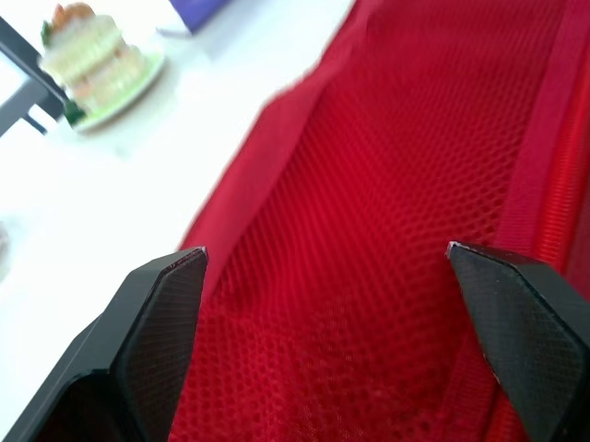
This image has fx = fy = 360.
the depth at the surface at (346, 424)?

0.09 m

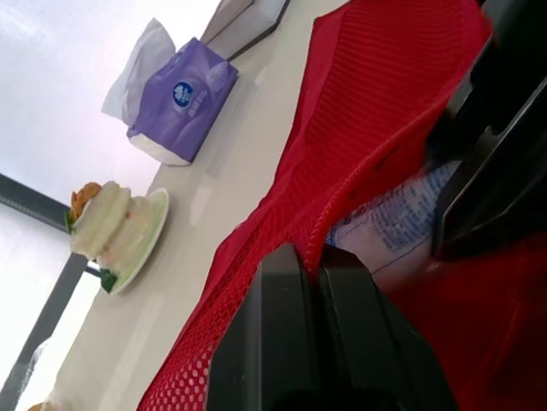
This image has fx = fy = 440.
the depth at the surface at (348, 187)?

0.11 m

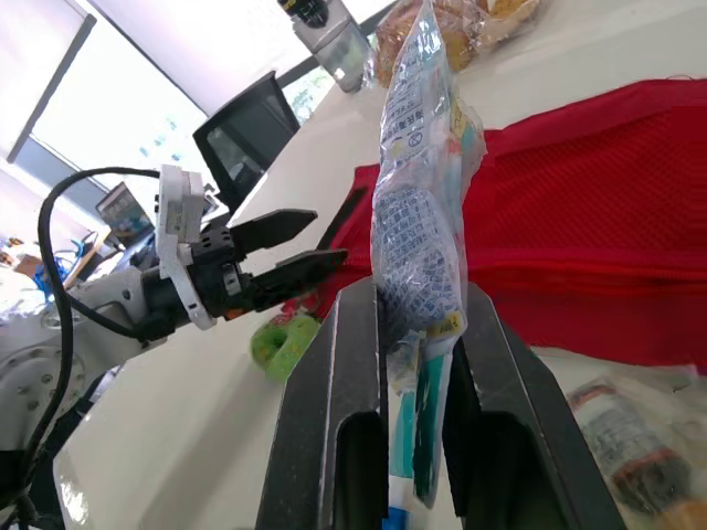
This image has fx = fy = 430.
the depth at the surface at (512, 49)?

0.45 m

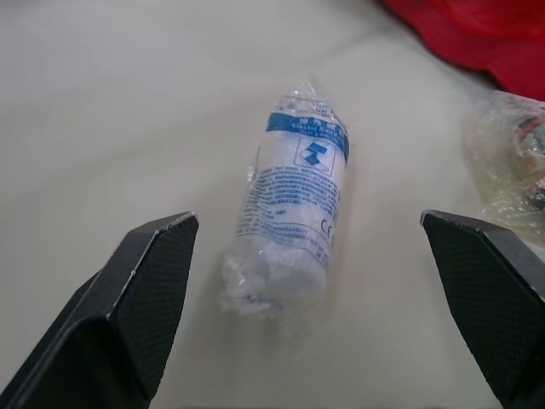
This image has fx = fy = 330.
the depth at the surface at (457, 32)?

0.20 m

